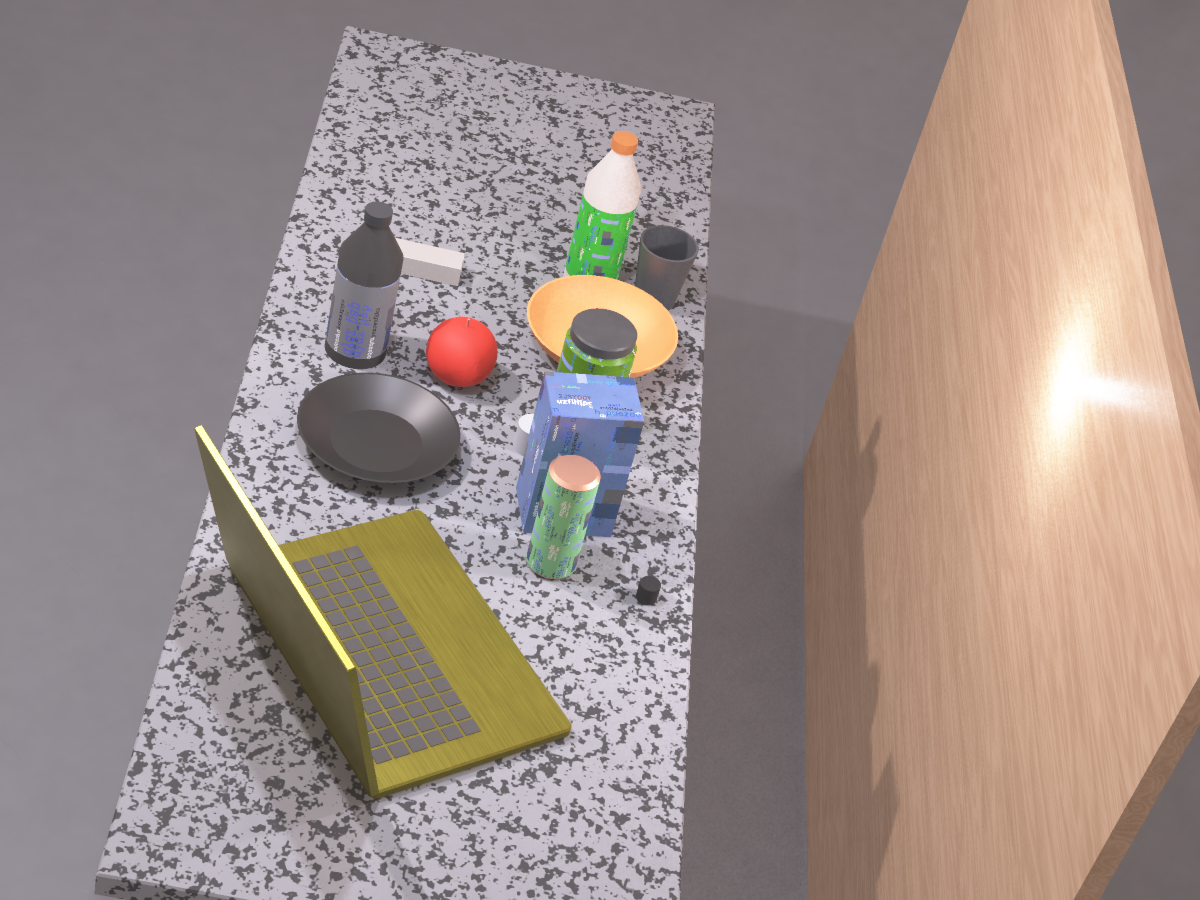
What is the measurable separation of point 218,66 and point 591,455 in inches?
76.96

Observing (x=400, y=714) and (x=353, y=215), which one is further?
(x=353, y=215)

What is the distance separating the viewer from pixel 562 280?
2623 mm

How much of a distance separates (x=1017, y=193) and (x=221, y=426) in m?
1.32

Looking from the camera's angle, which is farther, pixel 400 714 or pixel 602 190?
pixel 602 190

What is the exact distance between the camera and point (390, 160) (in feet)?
9.21

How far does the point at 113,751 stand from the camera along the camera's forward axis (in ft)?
9.19

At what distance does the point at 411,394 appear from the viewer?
2.45 metres

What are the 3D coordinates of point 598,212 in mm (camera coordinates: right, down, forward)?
(-2, -277, 2602)

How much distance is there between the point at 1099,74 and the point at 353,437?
34.09 inches

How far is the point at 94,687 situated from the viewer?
2.87 metres

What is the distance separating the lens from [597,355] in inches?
93.88

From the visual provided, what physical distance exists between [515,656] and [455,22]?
7.577ft

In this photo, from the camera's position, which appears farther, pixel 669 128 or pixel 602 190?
pixel 669 128

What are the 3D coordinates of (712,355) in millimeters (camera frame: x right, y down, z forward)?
(184, -155, 3654)

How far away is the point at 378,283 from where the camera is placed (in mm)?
2415

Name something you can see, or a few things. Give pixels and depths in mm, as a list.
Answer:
- can [563,516]: 2244 mm
- bottle [606,212]: 2599 mm

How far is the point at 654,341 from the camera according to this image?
2611 millimetres
